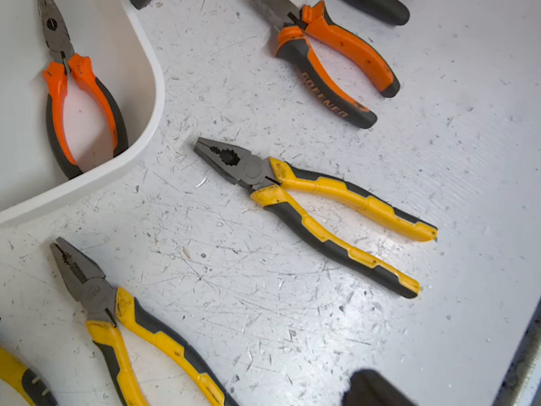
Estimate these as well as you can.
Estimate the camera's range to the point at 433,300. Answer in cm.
30.3cm
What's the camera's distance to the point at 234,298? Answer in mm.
262mm
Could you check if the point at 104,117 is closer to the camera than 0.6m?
yep
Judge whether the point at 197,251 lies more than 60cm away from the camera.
nope
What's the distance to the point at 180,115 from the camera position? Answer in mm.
273mm
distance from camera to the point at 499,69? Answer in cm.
35.7cm
